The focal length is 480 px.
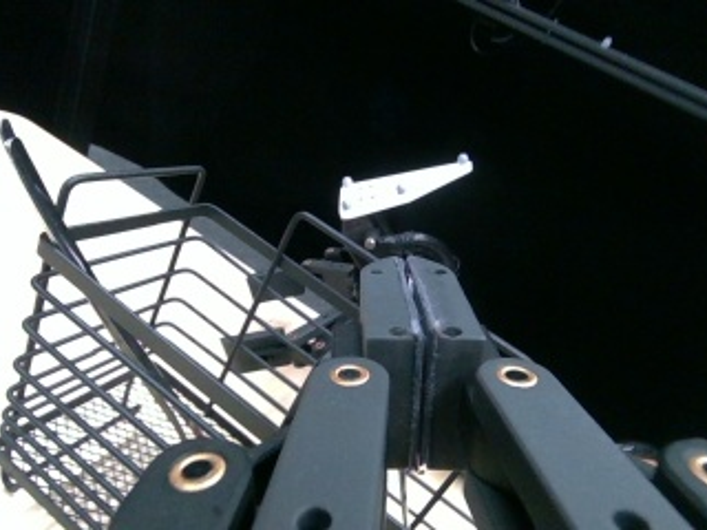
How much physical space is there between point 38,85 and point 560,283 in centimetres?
147.1

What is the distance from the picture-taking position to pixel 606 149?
1.01 metres

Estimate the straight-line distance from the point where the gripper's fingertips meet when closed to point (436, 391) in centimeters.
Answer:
3.4

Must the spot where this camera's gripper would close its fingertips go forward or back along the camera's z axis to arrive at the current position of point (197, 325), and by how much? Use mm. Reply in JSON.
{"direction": "forward", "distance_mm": 233}

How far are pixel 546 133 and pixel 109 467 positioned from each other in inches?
41.70

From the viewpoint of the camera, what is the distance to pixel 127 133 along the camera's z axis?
1517mm

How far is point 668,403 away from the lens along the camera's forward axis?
3.684ft

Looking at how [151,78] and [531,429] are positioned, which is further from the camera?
[151,78]

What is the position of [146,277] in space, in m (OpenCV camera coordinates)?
(-0.157, 0.009, 0.365)

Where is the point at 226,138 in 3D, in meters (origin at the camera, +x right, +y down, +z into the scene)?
(-0.367, -0.368, 1.386)

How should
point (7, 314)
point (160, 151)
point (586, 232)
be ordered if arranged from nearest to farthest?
1. point (7, 314)
2. point (586, 232)
3. point (160, 151)

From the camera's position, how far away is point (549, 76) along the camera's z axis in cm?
101.4

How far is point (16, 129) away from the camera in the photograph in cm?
47.3

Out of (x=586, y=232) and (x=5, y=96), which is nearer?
(x=586, y=232)

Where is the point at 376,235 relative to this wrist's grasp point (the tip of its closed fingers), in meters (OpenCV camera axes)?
(0.001, -0.023, 0.158)

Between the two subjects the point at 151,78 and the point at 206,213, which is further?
the point at 151,78

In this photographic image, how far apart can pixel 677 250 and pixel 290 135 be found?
97.0 cm

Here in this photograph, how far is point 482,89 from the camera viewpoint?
1078 mm

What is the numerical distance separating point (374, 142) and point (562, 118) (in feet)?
1.45

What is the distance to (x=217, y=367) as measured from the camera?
0.32 meters

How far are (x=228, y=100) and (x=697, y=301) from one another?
1270 millimetres

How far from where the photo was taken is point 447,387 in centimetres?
8.2

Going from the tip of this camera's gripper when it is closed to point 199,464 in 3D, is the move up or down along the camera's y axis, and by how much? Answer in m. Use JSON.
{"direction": "down", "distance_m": 0.017}

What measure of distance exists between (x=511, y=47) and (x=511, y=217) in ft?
1.23

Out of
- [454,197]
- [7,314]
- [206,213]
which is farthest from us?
[454,197]

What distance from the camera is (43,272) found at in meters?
0.15

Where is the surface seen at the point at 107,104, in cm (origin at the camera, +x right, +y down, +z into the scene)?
(-77.7, -50.6, 150.8)
